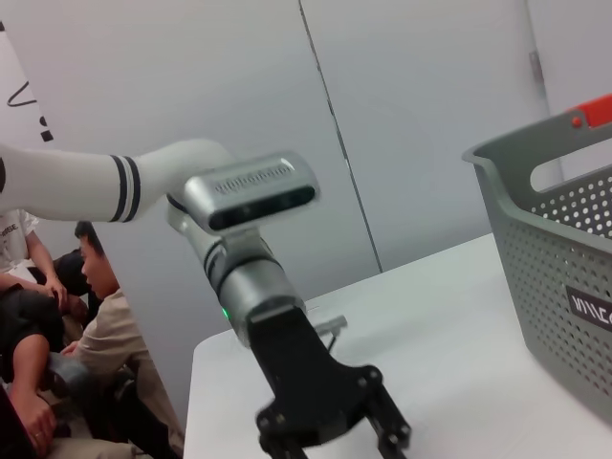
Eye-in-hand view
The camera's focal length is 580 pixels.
Question: Report the point-to-point distance between the surface at <447, 41> and the surface at <266, 276>.
Answer: 517 mm

Question: Find the depth of the surface at <447, 41>.
Answer: 827 mm

Question: Quick one: the surface at <496, 435> or the surface at <134, 134>, which is farther out from the camera?
Answer: the surface at <134, 134>

Question: Which is nearest the camera out of the surface at <554, 392> and the surface at <166, 131>?
Answer: the surface at <554, 392>

Question: From the camera, how far is the surface at <266, 276>?
Answer: 480 mm

Question: What depth would a depth sensor at the camera report for the surface at <89, 203>?
Answer: 511 mm

